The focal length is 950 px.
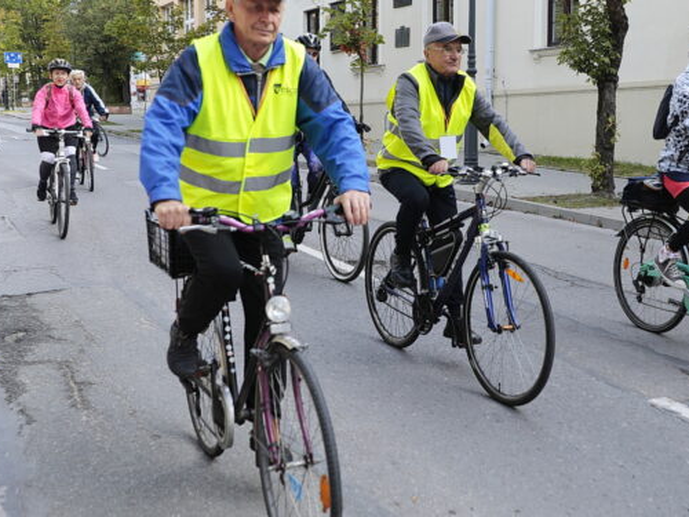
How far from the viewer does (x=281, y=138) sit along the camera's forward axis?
342 centimetres

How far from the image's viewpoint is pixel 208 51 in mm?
3305

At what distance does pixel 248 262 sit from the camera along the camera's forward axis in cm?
350

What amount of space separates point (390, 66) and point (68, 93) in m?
16.9

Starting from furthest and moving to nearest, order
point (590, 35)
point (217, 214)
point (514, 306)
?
point (590, 35), point (514, 306), point (217, 214)

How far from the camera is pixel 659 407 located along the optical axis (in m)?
4.56

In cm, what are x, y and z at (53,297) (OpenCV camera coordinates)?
(-215, 29, 715)

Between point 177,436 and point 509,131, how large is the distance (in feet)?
7.98

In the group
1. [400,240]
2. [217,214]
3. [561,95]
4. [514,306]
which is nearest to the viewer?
[217,214]

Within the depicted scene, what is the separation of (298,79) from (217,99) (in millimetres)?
304

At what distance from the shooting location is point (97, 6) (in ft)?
155

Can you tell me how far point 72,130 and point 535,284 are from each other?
7.87 meters

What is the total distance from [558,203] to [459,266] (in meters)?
8.10

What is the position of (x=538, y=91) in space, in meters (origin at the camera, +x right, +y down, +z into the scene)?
(4.23, -3.65, 20.64)

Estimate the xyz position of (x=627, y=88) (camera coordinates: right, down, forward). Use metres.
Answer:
(5.46, -3.27, 18.14)

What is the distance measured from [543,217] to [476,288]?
764cm

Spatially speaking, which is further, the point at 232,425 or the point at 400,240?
the point at 400,240

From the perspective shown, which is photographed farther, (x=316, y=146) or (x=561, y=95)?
(x=561, y=95)

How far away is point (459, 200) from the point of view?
46.6ft

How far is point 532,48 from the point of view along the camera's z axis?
2081cm

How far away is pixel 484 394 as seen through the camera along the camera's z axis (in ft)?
15.8

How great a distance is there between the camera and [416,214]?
17.6ft

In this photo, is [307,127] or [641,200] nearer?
[307,127]
